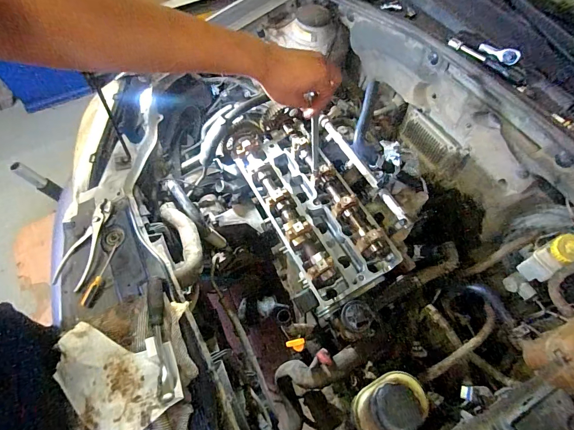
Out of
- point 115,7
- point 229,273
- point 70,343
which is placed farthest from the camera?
point 229,273

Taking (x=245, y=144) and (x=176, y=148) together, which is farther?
(x=176, y=148)

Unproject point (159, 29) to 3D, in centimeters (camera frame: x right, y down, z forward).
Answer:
(-13.9, -20.2, 35.6)

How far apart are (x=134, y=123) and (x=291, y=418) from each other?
34.11 inches

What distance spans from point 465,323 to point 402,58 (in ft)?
2.19

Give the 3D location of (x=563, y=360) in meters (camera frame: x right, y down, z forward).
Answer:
(0.391, 0.207, 0.465)

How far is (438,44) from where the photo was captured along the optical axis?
71.1 centimetres

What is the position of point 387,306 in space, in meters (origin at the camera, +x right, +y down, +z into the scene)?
(0.221, 0.201, 0.719)

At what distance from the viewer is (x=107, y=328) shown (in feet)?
1.92

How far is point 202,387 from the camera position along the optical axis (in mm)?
537

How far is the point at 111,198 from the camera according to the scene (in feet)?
2.43

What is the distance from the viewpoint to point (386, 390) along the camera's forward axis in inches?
20.12

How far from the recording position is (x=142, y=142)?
2.578 ft

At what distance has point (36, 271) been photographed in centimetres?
156.7

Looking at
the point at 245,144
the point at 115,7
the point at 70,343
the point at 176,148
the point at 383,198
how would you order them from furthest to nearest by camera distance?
the point at 176,148 → the point at 245,144 → the point at 383,198 → the point at 70,343 → the point at 115,7

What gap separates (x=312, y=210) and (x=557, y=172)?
1.527 ft

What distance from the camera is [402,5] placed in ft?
2.58

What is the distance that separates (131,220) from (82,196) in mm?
167

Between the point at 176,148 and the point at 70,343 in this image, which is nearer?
the point at 70,343

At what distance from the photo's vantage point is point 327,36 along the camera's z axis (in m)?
0.90

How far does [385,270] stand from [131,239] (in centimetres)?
52.7

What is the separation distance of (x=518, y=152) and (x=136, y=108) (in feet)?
2.63

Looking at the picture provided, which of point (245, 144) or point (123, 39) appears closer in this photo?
point (123, 39)
